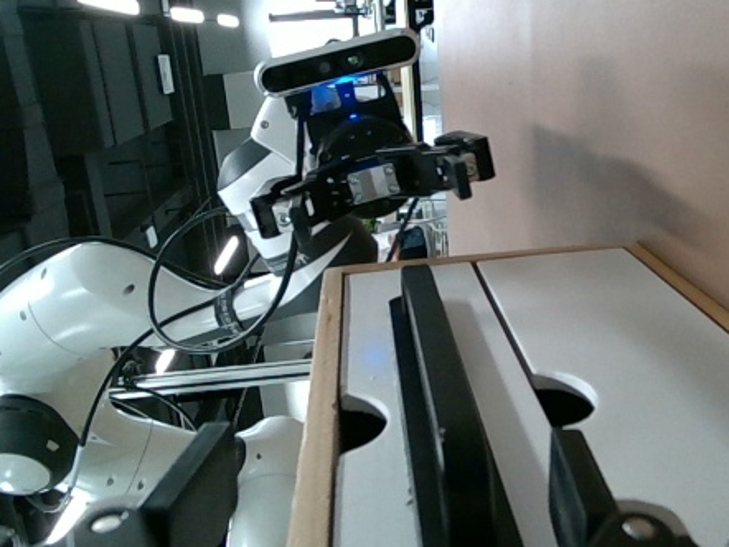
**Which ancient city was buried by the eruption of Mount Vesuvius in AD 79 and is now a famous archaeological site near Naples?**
The city was Pompeii.

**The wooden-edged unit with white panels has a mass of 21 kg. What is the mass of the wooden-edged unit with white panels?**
21 kg

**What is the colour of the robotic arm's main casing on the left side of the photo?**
White

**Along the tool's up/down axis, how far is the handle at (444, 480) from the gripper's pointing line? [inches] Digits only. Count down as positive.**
0.3

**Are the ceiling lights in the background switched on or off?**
Switched on

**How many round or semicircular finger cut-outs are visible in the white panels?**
Two

